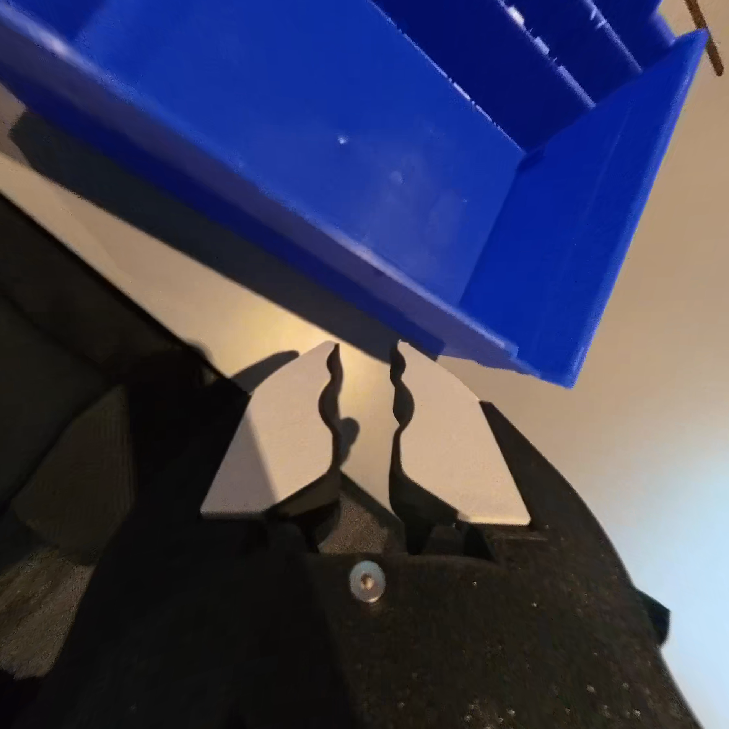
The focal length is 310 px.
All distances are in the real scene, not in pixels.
How far is point column 253, row 84 located from point column 50, row 311?
approximately 18.4 centimetres
Could you estimate how far point column 600, row 54 is from the camera?
approximately 18.7 centimetres
I need to know which of point column 167, row 489 and point column 50, row 311 is farther from the camera.
point column 50, row 311
Is point column 41, row 523 located more distant from the camera compared to point column 12, row 283?
yes
Looking at this photo, what's the depth of point column 164, row 236?
approximately 17.4 centimetres
How far apart are point column 167, row 489 and point column 12, row 283 in real space, point to point?
approximately 20.6 centimetres
